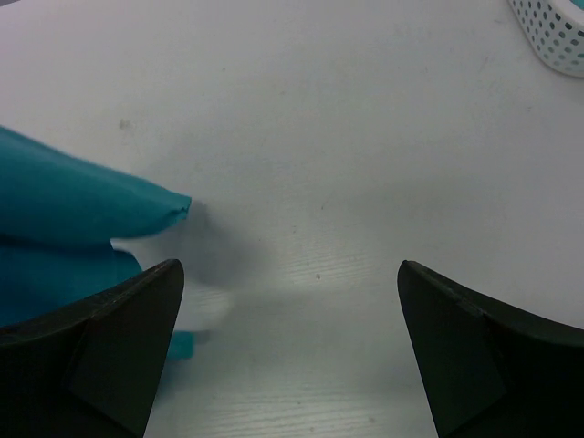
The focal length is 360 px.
How far into the scene is point [306, 57], counting from the camera? -> 407 mm from the camera.
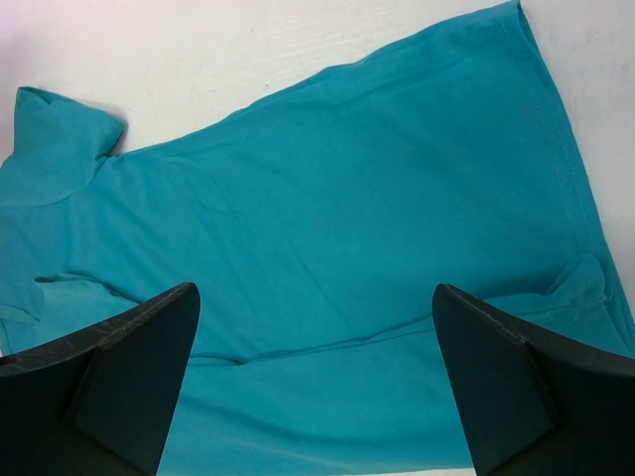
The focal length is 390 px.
How far into the scene is point [38, 82], counting from the camera? -> 423 mm from the camera.
